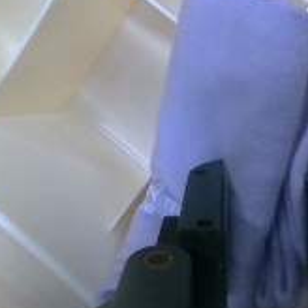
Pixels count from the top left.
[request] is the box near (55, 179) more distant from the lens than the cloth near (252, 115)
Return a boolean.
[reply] True
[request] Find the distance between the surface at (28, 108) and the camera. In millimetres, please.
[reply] The depth is 161 mm.
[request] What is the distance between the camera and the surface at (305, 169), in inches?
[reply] Its depth is about 3.5 in.
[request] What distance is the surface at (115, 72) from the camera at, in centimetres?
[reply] Approximately 17.6 cm.
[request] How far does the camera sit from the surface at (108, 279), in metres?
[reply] Roughly 0.111 m from the viewpoint.
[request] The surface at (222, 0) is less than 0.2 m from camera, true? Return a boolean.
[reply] True
